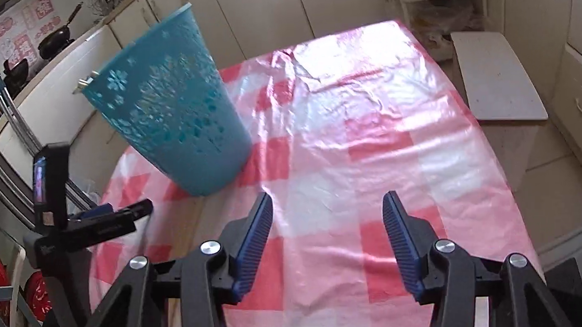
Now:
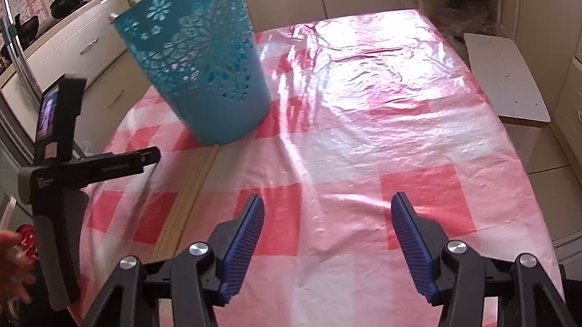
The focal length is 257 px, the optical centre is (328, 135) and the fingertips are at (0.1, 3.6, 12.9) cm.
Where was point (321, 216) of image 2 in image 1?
[303, 271]
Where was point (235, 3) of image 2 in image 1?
[196, 53]
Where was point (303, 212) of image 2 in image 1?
[285, 267]
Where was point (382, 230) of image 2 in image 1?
[363, 284]
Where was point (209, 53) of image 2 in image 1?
[176, 115]
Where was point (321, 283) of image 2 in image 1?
out of view
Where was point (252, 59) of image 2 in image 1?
[224, 109]
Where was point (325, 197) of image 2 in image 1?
[306, 250]
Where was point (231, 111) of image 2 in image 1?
[210, 163]
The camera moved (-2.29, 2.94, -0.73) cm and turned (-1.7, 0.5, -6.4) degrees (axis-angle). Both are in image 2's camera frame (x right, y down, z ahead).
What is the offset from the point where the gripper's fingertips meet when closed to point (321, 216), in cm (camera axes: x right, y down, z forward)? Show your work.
In image 1: (303, 271)
Lens distortion: too large to triangulate
Depth by eye ≈ 16.2 cm
Right of the camera ≈ -0.5 cm
Down from the camera ≈ 5.3 cm
Offset = (right, down, depth) - fingertips = (-0.5, 5.3, 16.2) - (0.1, 3.6, 12.9) = (-0.6, 1.7, 3.3) cm
Between the fingers? no
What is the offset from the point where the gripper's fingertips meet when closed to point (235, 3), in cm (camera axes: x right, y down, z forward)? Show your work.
In image 1: (196, 53)
Lens distortion: too large to triangulate
Depth by eye ≈ 17.9 cm
Right of the camera ≈ -7.6 cm
Down from the camera ≈ -10.8 cm
Offset = (right, down, depth) - fingertips = (-7.6, -10.8, 17.9) - (0.1, 3.6, 12.9) = (-7.7, -14.4, 5.0) cm
Between the fingers? no
